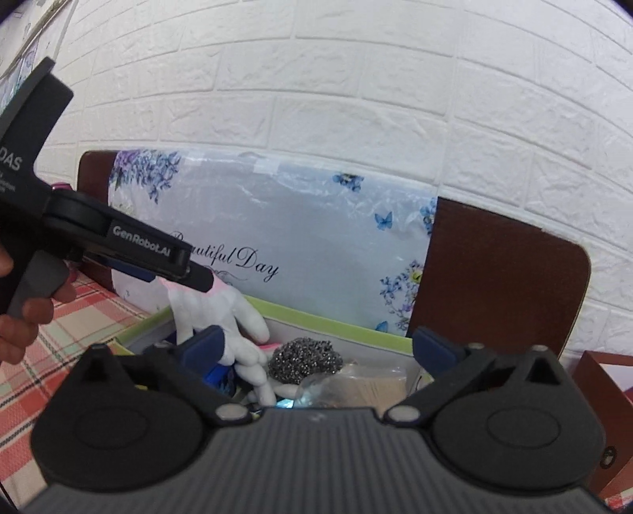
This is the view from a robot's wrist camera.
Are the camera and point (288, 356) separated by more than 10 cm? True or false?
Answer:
true
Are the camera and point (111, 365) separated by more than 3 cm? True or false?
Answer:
true
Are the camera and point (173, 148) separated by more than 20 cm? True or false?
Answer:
true
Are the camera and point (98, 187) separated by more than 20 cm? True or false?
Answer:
true
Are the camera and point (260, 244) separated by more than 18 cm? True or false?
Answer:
true
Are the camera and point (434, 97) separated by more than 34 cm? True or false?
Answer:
false
